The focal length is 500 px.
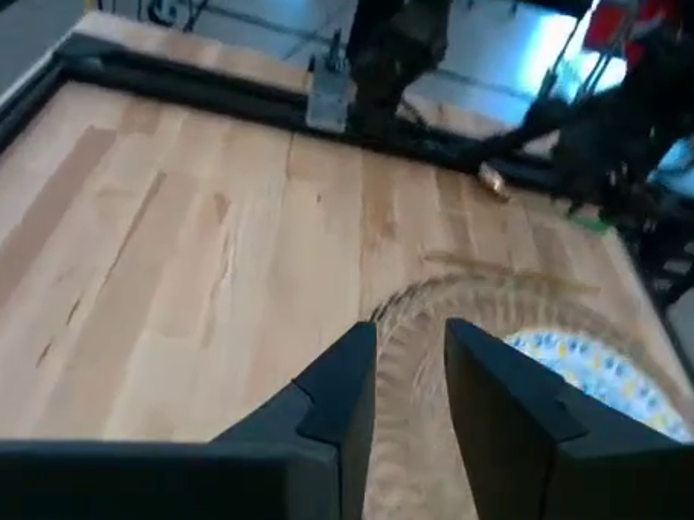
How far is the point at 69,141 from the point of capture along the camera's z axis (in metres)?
0.52

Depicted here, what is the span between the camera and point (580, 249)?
62.3 centimetres

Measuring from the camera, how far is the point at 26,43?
6.342 feet

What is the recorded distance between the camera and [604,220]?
2.235ft

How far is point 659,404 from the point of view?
0.45 metres

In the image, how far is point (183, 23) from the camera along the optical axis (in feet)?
7.55

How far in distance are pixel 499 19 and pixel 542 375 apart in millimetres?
3838

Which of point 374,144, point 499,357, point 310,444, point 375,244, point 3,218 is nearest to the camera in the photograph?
point 310,444

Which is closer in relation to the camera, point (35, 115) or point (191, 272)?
point (191, 272)

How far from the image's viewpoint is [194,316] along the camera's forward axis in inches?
16.50

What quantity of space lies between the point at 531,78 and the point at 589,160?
102.81 inches

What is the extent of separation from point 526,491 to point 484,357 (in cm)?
2.3

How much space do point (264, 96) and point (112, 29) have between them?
236mm

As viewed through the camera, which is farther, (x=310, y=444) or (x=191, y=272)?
(x=191, y=272)

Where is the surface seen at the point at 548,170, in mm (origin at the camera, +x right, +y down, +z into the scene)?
(296, -132, 711)

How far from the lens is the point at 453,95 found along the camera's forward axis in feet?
7.89

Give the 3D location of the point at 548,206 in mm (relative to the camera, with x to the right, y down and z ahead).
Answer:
(279, -74, 671)

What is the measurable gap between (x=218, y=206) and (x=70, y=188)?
13.6 centimetres

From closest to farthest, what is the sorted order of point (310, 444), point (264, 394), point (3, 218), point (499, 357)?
point (310, 444)
point (499, 357)
point (264, 394)
point (3, 218)

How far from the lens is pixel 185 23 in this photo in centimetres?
230.8

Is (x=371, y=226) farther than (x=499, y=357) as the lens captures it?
Yes

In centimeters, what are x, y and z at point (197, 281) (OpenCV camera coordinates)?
(-13.2, 1.9, 44.4)

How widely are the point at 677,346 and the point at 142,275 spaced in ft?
1.87
